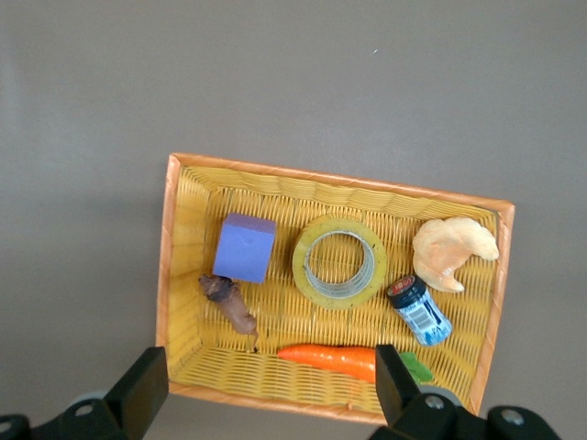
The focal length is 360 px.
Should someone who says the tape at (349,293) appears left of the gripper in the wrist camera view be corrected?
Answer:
yes
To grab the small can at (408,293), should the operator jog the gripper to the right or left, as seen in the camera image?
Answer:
right
